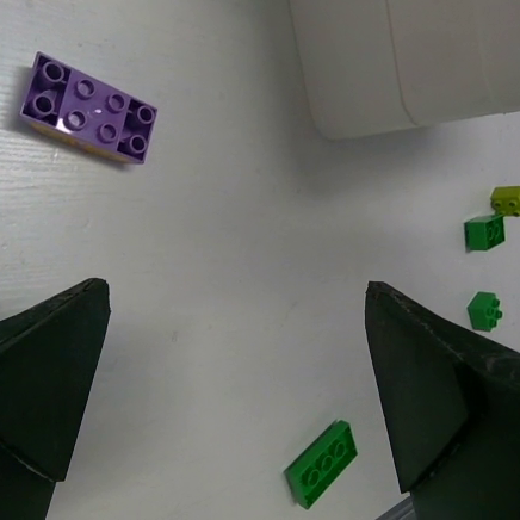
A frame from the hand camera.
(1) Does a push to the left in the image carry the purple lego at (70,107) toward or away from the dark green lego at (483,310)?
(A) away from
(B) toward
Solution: A
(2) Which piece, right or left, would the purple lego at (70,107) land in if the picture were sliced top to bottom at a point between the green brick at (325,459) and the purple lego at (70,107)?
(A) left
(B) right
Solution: A
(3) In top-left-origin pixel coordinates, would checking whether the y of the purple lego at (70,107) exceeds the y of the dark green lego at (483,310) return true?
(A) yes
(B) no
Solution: B
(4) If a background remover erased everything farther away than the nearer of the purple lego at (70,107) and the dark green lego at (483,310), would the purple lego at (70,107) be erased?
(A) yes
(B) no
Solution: B
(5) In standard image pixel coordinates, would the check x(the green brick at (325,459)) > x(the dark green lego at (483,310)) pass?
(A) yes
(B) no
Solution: B
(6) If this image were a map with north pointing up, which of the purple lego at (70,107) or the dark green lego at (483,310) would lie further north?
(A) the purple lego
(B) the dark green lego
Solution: A
